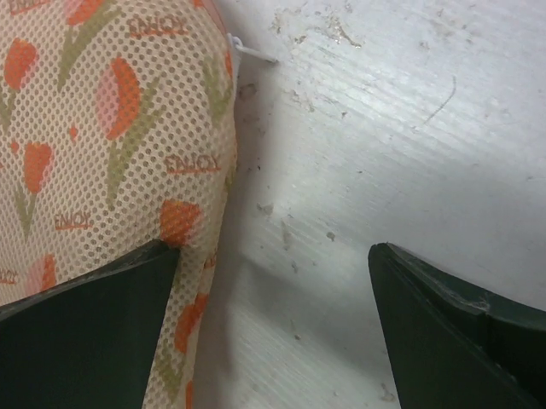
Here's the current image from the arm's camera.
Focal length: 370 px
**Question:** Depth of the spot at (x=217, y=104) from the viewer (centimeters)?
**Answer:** 13.7 cm.

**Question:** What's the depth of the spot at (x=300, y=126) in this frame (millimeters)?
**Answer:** 162 mm.

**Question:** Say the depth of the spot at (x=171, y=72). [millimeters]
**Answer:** 132 mm.

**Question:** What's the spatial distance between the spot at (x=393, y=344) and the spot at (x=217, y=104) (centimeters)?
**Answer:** 10.4 cm.

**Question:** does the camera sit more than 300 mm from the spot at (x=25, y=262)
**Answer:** No.

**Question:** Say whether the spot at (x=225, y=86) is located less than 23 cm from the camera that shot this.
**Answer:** Yes.

